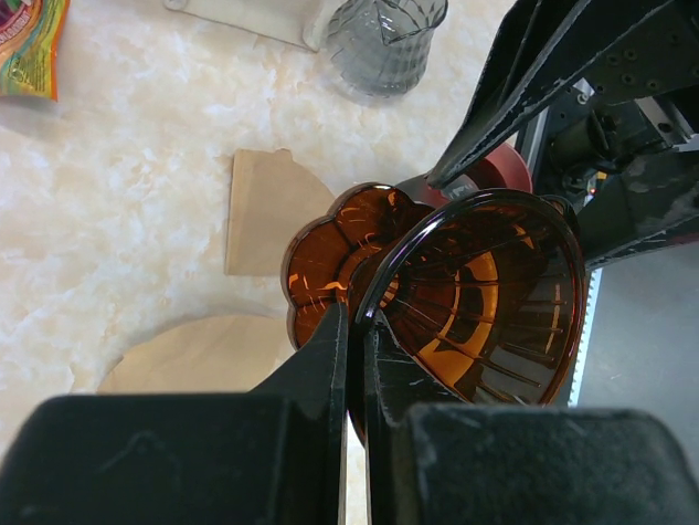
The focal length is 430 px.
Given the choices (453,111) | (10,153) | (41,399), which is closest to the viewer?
(41,399)

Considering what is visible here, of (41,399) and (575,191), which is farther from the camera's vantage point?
(575,191)

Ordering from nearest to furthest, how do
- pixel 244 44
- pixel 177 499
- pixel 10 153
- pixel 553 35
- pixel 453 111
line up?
pixel 177 499 < pixel 553 35 < pixel 10 153 < pixel 244 44 < pixel 453 111

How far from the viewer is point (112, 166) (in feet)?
1.19

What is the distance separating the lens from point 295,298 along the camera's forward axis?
0.19 meters

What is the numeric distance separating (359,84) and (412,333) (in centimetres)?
32.1

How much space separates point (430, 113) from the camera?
1.547 feet

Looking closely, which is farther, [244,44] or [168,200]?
[244,44]

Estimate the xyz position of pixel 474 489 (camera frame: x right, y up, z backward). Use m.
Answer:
(0.009, -0.016, -0.029)

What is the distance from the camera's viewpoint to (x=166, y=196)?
37.1cm

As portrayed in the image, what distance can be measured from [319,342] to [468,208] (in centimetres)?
6.1

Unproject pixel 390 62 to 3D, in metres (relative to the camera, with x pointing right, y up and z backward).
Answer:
(0.039, 0.190, -0.409)

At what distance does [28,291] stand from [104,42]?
224 millimetres

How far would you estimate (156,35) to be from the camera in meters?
0.40

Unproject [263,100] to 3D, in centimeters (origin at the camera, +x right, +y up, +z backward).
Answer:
(-8.3, 15.6, -41.5)

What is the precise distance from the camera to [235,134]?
401mm

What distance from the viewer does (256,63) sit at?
1.379 feet

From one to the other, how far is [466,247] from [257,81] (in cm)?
32.2

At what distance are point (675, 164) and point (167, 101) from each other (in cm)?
38.1

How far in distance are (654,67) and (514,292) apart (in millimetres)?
96

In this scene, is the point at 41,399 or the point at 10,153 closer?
the point at 41,399

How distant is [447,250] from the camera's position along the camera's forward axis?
18.6 centimetres

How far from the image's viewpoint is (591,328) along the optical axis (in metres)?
0.48
